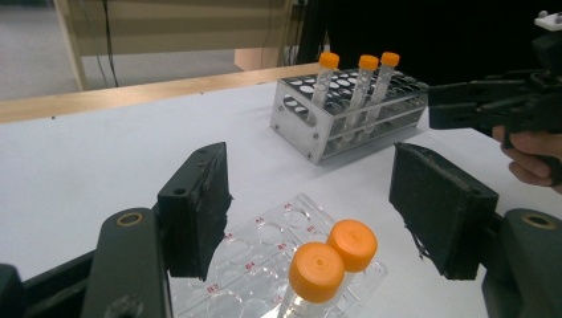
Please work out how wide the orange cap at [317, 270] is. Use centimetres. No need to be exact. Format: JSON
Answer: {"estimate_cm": 2}
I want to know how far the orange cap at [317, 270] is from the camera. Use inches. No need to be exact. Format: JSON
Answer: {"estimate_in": 4}
